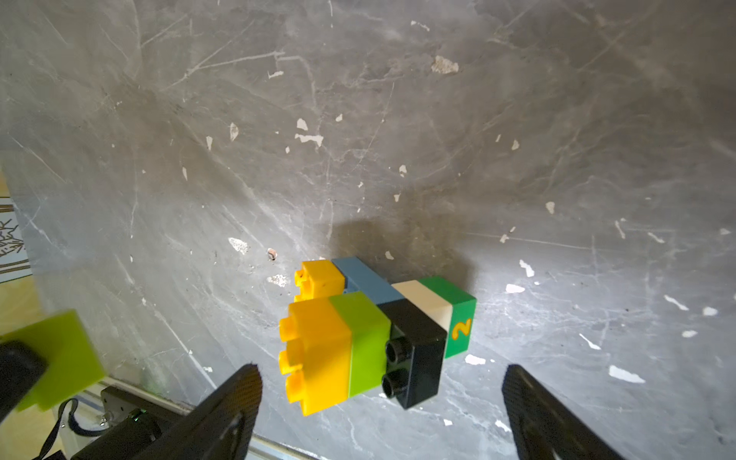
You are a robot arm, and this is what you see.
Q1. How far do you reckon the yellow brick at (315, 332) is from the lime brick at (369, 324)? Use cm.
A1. roughly 2.3 centimetres

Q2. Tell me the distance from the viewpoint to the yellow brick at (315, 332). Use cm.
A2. roughly 10.3 centimetres

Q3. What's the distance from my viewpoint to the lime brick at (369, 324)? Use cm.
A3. roughly 11.2 centimetres

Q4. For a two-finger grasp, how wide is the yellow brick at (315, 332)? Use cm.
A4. roughly 2.9 centimetres

